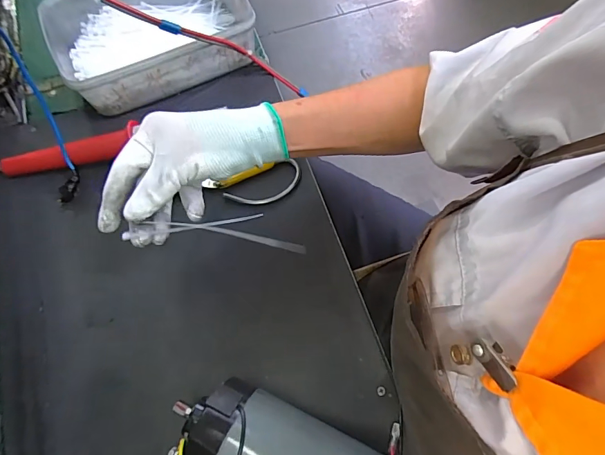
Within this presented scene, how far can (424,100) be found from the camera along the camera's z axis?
0.368m

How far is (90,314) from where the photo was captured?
0.422 metres

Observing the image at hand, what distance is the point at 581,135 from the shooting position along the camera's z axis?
0.196 meters

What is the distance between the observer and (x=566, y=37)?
22.1 cm

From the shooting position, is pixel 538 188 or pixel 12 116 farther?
pixel 12 116

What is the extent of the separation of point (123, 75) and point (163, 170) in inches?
6.99

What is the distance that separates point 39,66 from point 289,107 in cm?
39.2

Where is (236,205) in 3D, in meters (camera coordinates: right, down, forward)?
(-0.071, -0.024, 0.449)

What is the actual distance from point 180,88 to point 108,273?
232 millimetres

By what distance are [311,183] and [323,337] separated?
0.169 meters

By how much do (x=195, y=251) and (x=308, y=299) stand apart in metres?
0.125

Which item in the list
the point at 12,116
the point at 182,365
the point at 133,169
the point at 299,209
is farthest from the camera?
the point at 12,116

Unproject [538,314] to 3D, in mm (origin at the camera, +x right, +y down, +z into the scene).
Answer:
(115, 42, 191)

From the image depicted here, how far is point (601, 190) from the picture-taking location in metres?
0.170

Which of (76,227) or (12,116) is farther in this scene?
(12,116)

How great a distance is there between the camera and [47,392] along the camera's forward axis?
0.401 metres

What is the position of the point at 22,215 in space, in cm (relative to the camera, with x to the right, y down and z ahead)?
(-30.0, -1.4, 46.7)

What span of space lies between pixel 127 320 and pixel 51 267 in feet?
0.330

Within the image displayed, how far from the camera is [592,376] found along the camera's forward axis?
6.49 inches

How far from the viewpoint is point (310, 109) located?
0.359 meters

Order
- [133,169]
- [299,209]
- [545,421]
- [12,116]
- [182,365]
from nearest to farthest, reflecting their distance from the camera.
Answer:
[545,421], [133,169], [182,365], [299,209], [12,116]

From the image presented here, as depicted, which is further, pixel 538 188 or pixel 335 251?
pixel 335 251

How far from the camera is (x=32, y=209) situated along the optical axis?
46.9 centimetres
